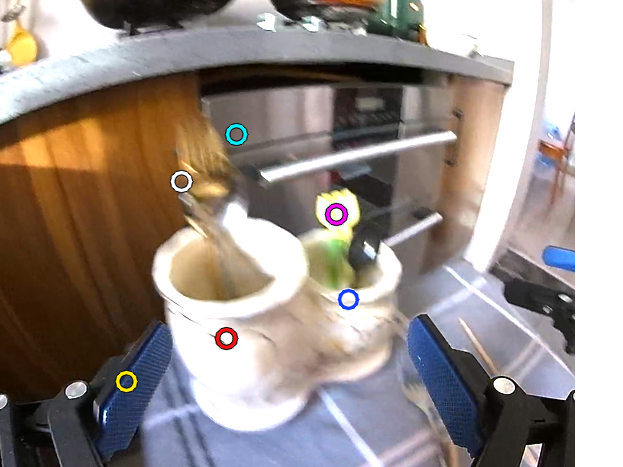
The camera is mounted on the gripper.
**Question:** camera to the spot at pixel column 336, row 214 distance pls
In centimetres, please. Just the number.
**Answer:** 24.7

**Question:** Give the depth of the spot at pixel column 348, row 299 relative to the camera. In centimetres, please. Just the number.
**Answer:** 20.0

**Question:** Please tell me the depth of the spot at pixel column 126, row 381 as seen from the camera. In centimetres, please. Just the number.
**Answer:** 7.7

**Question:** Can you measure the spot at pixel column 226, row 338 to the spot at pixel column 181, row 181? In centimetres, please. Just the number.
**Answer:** 9.4

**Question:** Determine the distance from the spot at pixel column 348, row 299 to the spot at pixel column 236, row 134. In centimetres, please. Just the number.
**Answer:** 27.7

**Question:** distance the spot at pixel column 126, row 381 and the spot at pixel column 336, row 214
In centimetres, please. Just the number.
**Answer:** 20.0

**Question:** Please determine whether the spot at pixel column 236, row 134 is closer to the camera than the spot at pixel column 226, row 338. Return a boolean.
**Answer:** false

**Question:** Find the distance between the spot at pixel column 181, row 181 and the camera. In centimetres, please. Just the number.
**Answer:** 17.9

